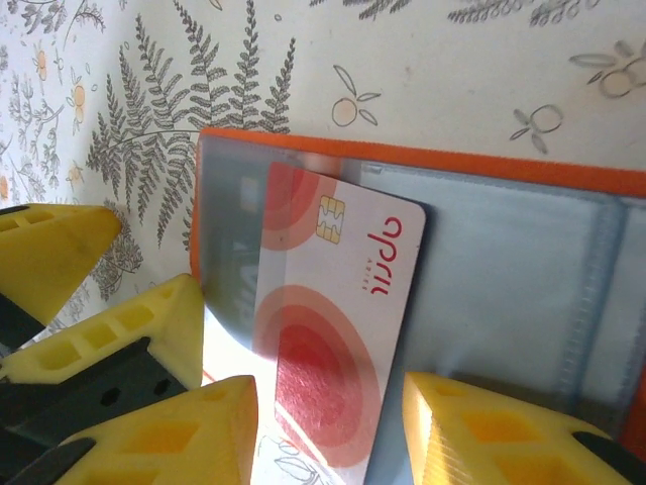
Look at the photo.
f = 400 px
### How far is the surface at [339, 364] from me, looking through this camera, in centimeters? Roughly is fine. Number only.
12

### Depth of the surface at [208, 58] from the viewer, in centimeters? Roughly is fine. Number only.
15

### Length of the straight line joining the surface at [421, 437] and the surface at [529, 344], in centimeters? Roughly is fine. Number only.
3

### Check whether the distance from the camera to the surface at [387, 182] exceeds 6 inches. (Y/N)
N

